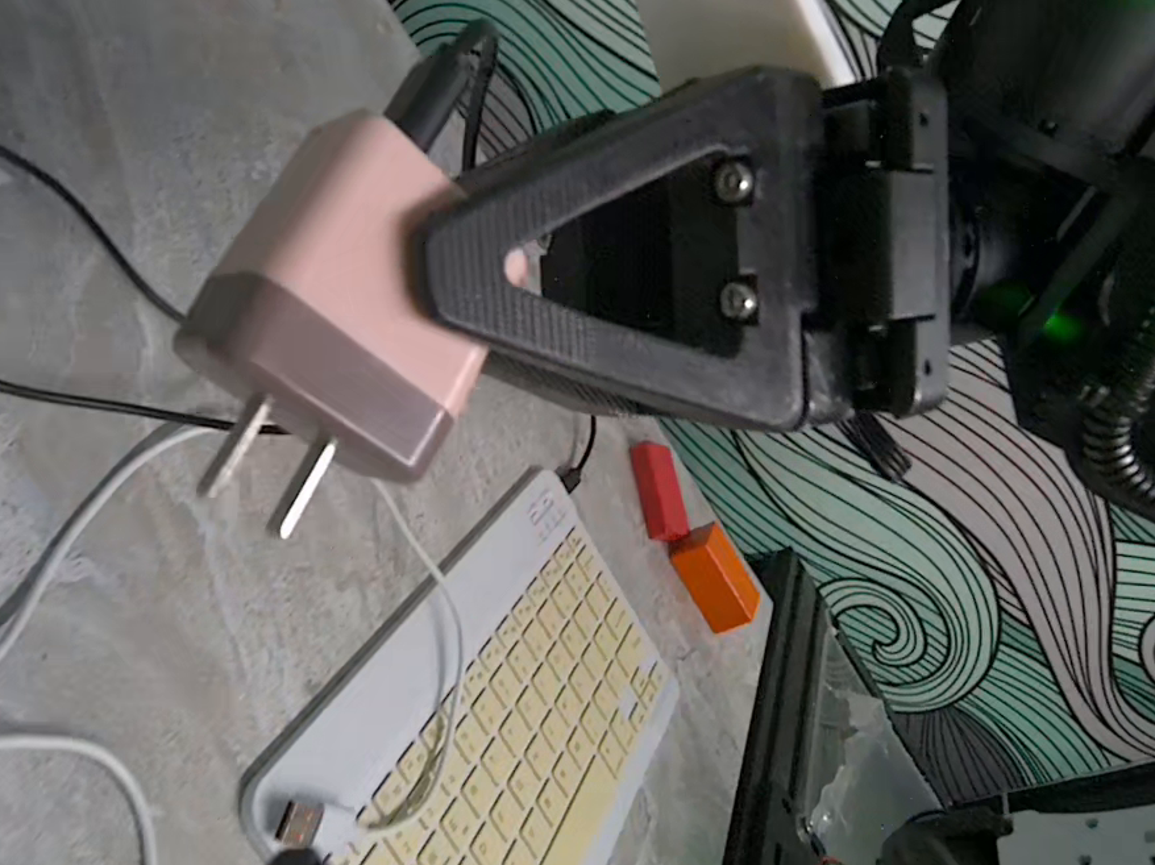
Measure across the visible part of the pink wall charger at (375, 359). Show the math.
Real size ≈ 4.4 cm
Edges: (224, 256), (459, 416)
Size in pixels = √((459 - 224)² + (416 - 256)²) = 284 px
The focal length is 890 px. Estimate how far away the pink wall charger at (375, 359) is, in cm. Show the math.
Distance from the camera = focal length · real size / size in pixels = 890 · 4.4 / 284 = 13.8 cm
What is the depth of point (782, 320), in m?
0.181
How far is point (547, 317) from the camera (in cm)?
15.7
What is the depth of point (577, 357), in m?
0.161
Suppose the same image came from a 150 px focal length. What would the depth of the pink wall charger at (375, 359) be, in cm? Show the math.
Distance from the camera = focal length · real size / size in pixels = 150 · 4.4 / 284 = 2.3 cm
